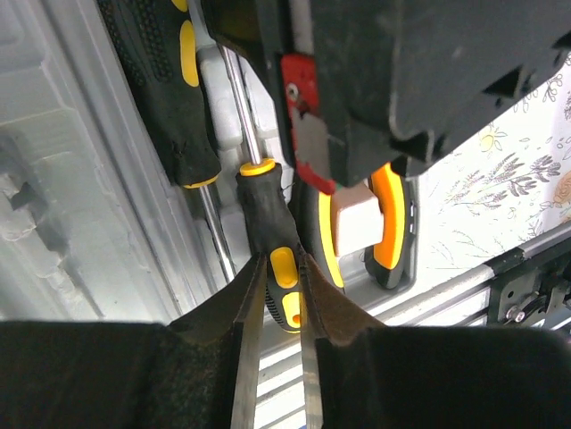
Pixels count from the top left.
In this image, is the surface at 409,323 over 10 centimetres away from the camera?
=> Yes.
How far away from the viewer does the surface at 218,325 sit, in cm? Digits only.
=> 7.7
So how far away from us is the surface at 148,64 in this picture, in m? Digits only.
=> 0.101
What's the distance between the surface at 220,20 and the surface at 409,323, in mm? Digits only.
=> 223
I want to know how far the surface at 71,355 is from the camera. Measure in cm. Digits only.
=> 3.2
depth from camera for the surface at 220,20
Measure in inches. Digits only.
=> 3.8
